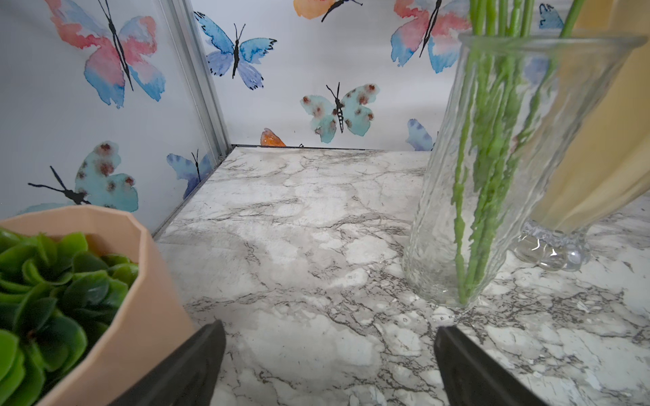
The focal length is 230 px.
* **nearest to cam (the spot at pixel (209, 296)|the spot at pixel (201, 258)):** the spot at pixel (209, 296)
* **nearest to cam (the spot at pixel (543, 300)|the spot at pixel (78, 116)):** the spot at pixel (543, 300)
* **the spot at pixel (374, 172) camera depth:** 40 centimeters
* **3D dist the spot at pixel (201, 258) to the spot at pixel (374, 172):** 29 centimeters
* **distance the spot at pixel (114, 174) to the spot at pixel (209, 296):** 23 centimeters
